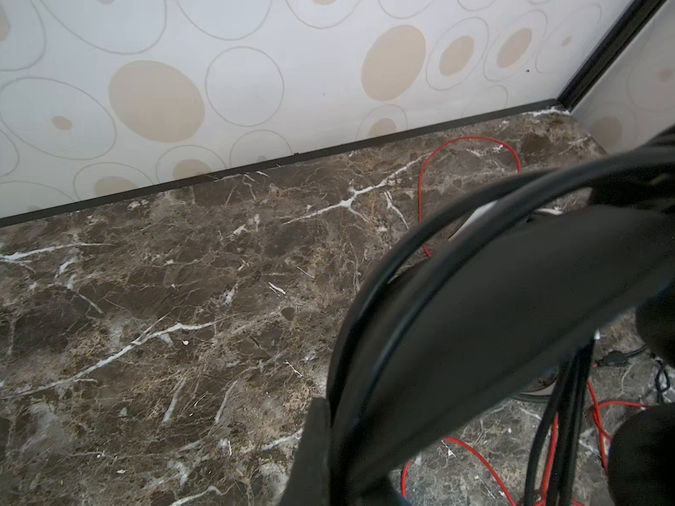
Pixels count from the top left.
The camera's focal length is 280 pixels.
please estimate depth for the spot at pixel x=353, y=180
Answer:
Around 0.451 m.
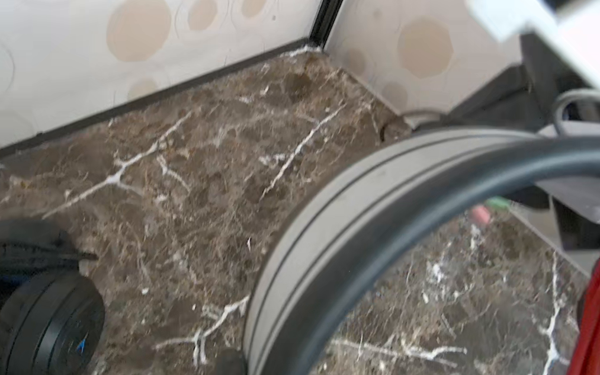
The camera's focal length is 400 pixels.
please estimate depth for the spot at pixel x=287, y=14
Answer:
Around 0.762 m.
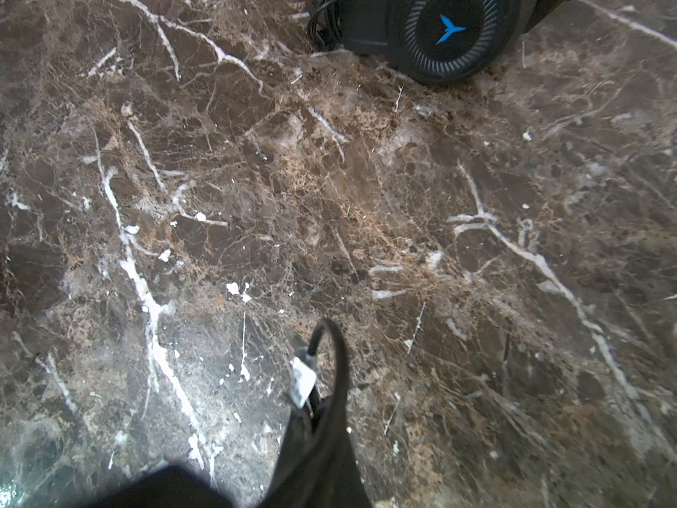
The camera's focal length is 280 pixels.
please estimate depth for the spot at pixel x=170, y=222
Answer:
Around 0.222 m.
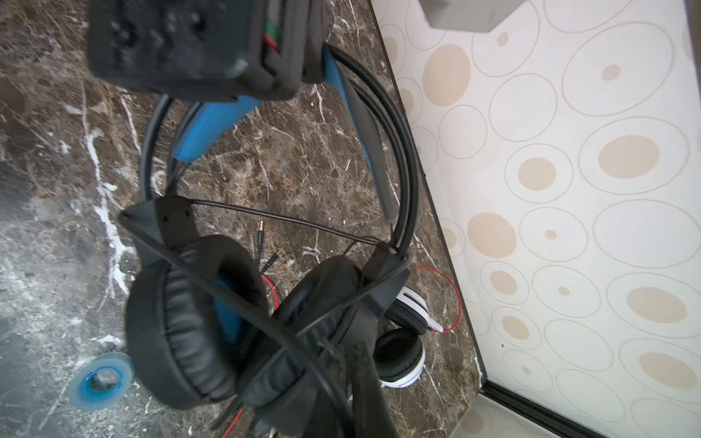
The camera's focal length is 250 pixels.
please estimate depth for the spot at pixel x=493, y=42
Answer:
Around 0.423 m.
